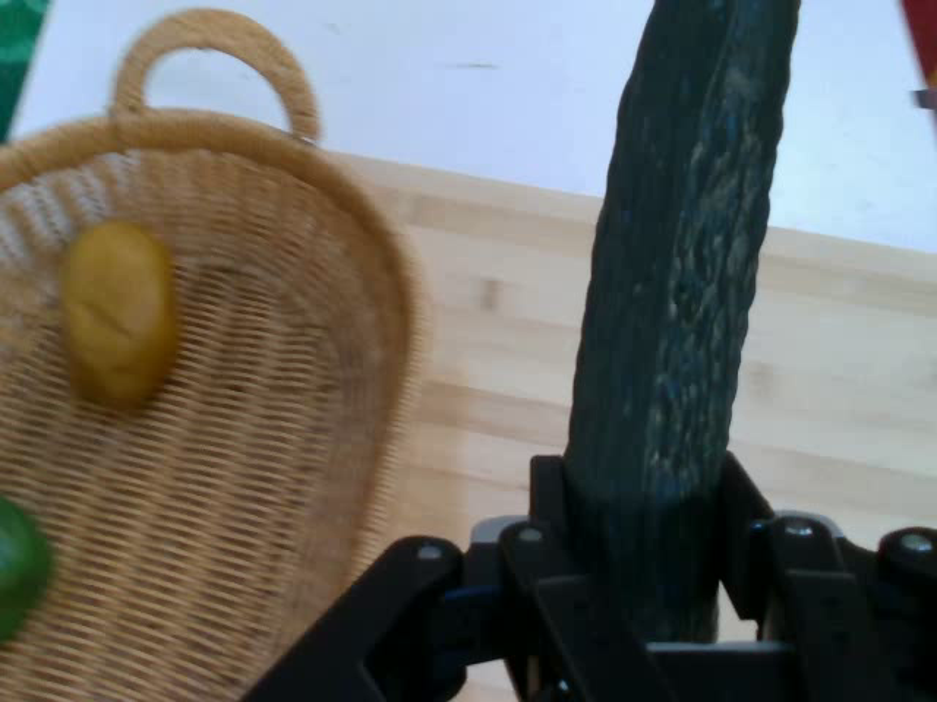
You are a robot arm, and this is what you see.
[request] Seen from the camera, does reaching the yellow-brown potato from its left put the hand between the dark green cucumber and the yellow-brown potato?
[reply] no
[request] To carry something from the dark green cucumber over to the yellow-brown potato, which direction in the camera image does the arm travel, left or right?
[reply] left
